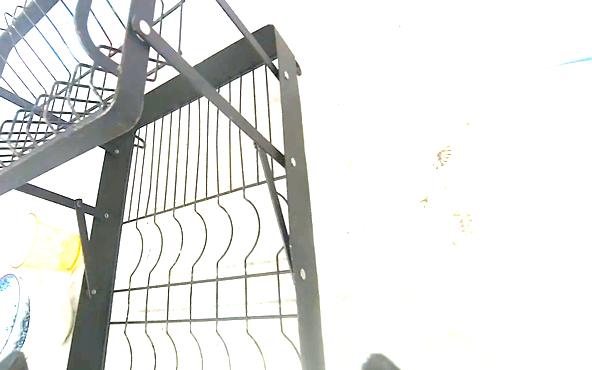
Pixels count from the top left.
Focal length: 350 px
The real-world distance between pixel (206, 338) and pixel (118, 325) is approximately 15 centimeters.
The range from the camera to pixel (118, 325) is 42 centimeters.
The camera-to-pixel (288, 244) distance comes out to 30 centimeters.
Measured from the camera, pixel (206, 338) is 37 centimeters away.
